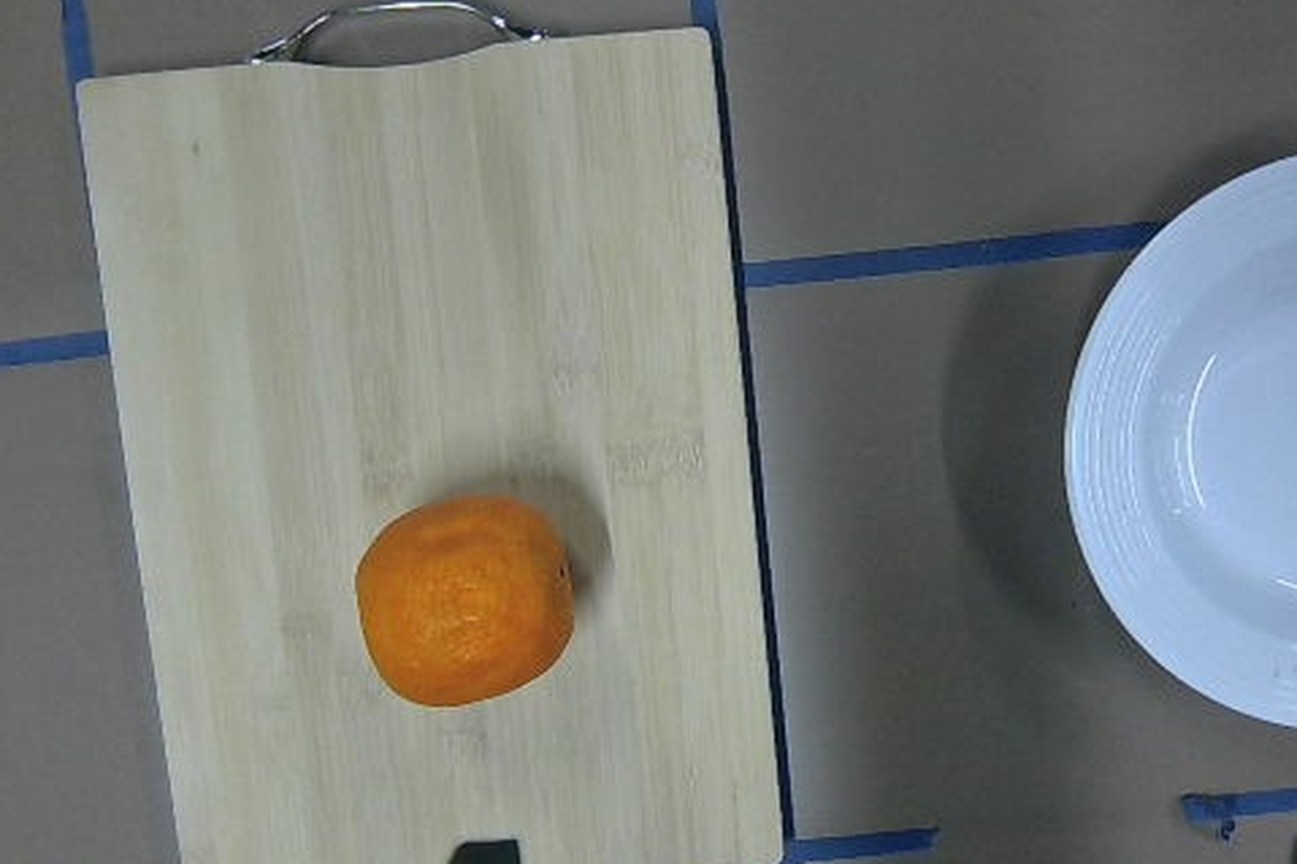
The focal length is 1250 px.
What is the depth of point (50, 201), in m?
0.487
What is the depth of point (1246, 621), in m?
0.495
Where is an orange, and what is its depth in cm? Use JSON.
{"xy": [467, 599], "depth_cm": 43.3}
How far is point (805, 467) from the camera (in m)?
0.505
